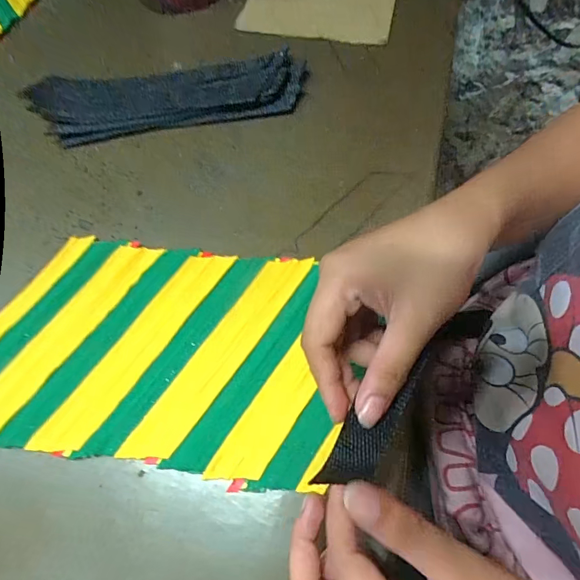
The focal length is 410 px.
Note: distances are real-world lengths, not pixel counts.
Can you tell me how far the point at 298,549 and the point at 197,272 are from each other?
0.196m

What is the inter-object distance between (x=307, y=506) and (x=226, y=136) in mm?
303

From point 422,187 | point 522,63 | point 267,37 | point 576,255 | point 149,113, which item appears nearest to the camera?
point 576,255

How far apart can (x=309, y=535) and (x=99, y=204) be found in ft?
0.968

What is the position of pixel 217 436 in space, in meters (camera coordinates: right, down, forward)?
(-0.047, 0.095, 0.267)

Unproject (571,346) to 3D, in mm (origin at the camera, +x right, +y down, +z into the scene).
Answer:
(159, 32, 232)

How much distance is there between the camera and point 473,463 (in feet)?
1.124

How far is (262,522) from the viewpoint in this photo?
0.251 metres

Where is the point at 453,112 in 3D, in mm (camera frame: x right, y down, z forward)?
(248, -270, 624)

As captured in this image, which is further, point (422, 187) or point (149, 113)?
point (149, 113)

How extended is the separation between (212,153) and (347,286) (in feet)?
0.747

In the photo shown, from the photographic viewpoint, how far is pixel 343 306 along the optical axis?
199mm

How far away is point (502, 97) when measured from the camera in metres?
0.583

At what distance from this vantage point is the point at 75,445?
0.265 meters

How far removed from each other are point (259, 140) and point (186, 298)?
159mm

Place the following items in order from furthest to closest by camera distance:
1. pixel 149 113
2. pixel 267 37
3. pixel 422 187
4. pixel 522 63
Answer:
pixel 522 63, pixel 267 37, pixel 149 113, pixel 422 187

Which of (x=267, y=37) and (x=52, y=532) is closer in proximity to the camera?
(x=52, y=532)

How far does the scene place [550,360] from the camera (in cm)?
25.2

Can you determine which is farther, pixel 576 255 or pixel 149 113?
pixel 149 113

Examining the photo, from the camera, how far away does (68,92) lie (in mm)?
380

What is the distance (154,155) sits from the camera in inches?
14.39

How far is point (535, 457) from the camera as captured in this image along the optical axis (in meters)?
0.231

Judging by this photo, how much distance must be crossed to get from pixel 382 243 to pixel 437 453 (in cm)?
23.8
